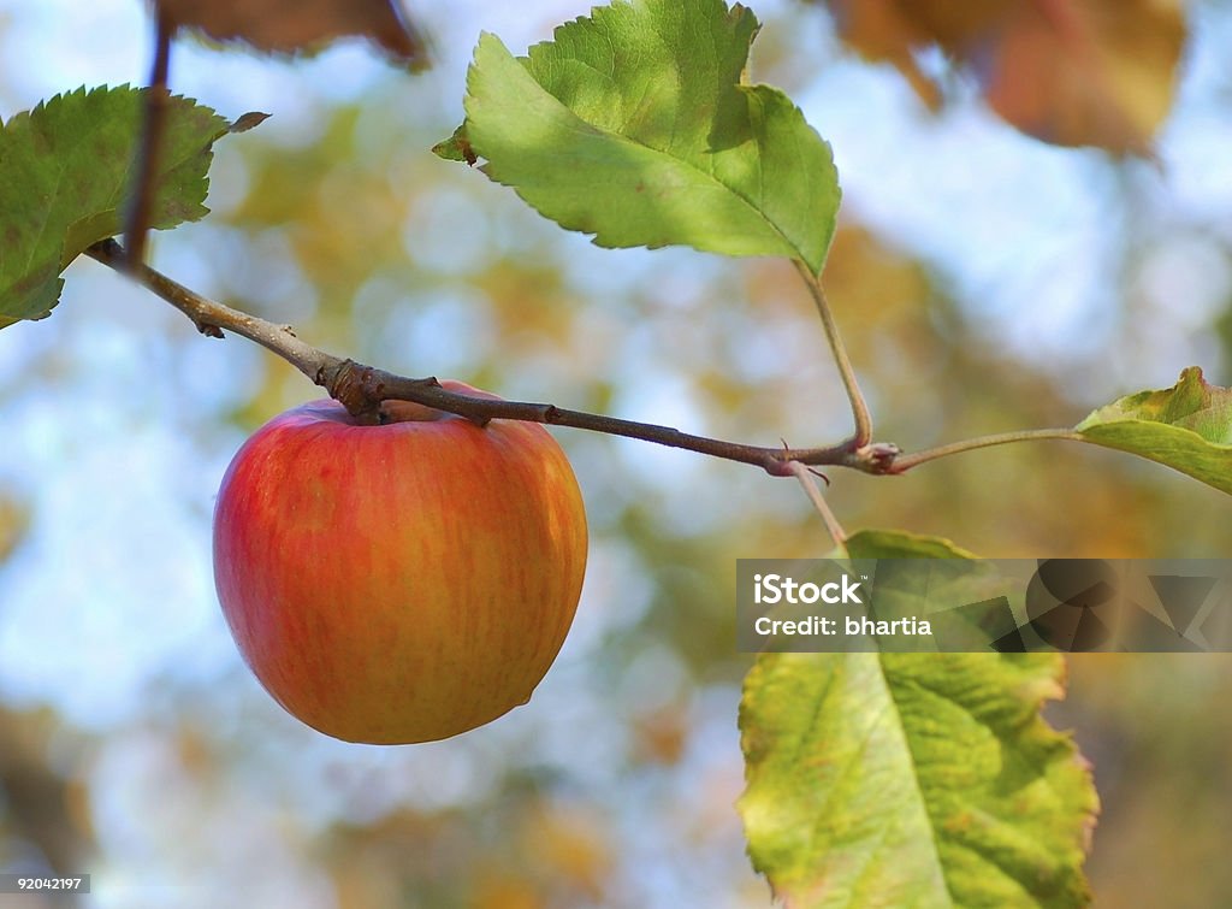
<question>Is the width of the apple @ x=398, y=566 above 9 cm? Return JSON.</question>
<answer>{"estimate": false}</answer>
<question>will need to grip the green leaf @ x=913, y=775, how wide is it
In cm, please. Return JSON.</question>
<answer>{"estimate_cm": 6.2}</answer>
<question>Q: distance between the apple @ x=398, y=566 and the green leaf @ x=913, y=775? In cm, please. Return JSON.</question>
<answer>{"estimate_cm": 10.4}</answer>
